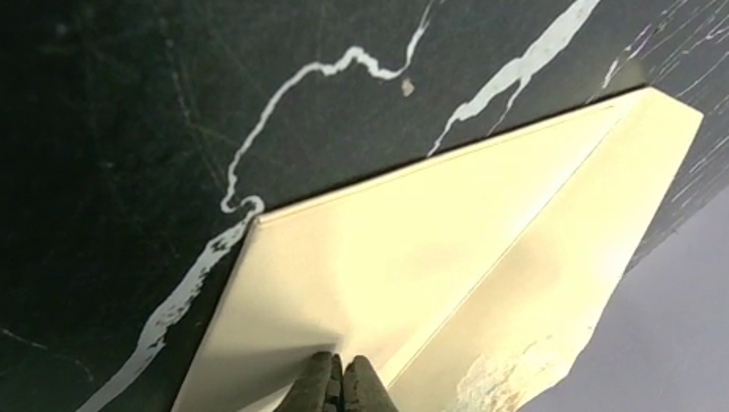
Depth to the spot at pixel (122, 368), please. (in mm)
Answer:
85 mm
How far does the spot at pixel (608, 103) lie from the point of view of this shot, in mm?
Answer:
140 mm
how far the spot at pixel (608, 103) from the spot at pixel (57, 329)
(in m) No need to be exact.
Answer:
0.11 m
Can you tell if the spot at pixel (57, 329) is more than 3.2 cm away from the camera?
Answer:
yep
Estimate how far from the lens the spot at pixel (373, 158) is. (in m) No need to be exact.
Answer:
0.09 m
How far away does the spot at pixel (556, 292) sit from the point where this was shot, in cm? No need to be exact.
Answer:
20 cm
